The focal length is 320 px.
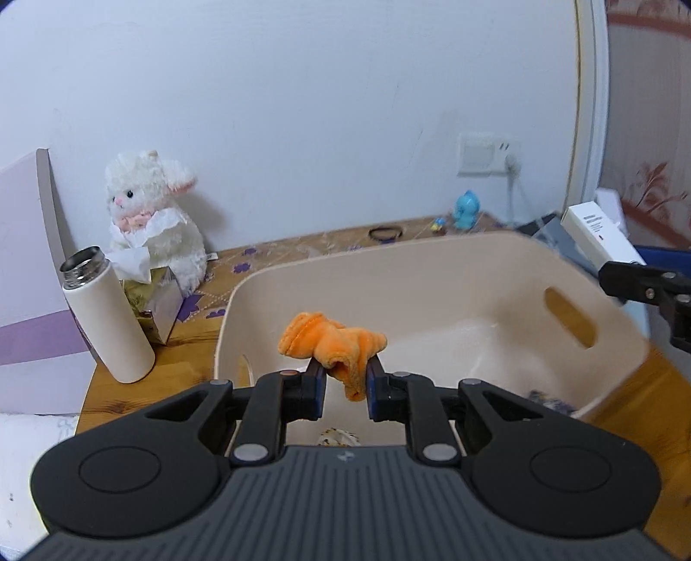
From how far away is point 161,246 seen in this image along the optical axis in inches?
15.70

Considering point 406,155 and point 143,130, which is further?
point 406,155

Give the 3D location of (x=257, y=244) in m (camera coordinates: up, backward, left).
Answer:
(0.069, -0.584, 0.165)

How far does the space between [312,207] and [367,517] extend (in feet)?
1.880

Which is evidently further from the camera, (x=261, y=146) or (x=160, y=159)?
(x=261, y=146)

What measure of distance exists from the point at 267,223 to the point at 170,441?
21.62 inches

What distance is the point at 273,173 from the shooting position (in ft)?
1.736

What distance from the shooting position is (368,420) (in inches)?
10.81

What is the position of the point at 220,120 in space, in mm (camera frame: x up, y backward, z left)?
(265, -452, 206)

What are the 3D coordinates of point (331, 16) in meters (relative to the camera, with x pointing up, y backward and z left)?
(0.440, -0.399, 0.025)

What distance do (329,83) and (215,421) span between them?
53.9 centimetres

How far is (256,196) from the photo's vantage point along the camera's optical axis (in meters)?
0.543

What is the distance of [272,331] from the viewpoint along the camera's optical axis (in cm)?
29.7

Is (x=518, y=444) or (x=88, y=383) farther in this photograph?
(x=88, y=383)

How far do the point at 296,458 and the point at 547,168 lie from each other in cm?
87.6

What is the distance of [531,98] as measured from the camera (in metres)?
0.560

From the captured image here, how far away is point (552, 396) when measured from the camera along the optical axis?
263mm

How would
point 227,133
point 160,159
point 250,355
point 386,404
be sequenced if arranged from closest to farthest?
point 386,404
point 250,355
point 160,159
point 227,133

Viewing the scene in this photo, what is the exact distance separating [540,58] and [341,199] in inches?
23.30

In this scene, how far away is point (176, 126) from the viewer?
17.04 inches

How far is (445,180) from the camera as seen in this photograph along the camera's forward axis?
0.624 m

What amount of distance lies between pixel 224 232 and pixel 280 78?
293mm

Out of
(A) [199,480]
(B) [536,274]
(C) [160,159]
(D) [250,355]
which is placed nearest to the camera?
(A) [199,480]
